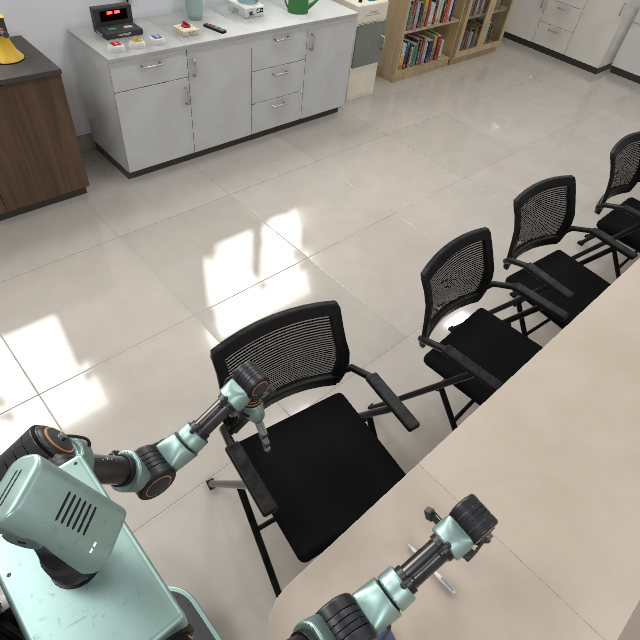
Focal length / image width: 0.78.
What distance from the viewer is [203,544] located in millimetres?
1902

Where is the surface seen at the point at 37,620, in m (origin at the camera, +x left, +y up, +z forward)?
(0.371, -0.395, 0.666)

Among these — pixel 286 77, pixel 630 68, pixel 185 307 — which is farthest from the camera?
pixel 630 68

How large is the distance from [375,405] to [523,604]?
1.214 m

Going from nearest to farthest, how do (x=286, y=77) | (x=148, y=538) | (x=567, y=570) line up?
(x=567, y=570) → (x=148, y=538) → (x=286, y=77)

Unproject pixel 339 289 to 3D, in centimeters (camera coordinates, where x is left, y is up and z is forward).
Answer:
(-11.3, 17.6, 292.3)

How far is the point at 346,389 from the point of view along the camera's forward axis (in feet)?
8.045

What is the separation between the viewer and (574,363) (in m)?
1.704

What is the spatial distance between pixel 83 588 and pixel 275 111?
3751 millimetres

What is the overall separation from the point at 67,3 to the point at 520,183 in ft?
10.845

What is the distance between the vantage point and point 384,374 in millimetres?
2538

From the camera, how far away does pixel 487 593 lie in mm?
1182

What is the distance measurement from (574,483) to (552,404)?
10.23 inches

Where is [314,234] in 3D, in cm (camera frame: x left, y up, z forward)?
(3.5, 54.8, 324.5)

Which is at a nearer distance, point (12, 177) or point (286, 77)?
point (12, 177)

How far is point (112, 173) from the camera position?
11.374 feet

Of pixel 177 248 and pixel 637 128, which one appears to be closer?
pixel 177 248

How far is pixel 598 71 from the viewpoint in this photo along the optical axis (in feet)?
19.002

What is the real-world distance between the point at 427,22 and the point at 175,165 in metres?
2.973

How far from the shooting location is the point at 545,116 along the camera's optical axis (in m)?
4.862

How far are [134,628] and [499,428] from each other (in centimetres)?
113.6

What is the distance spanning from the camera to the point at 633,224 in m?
2.833

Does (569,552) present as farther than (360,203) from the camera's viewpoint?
No
